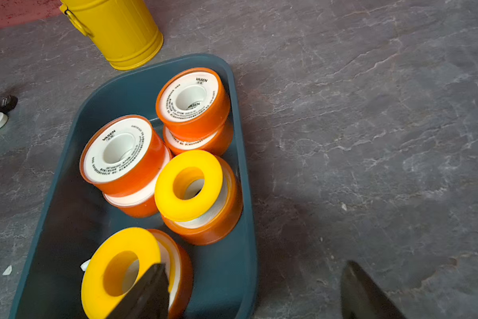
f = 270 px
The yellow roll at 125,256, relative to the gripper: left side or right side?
Left, judging by the image.
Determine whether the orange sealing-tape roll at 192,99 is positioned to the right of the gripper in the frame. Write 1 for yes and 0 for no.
0
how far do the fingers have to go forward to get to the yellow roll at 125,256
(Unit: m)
Approx. 0.074 m.
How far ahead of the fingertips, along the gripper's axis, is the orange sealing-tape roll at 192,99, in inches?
That'd be 7.9 in.
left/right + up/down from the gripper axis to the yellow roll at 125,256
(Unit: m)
You'd move 0.093 m to the left and 0.081 m down.
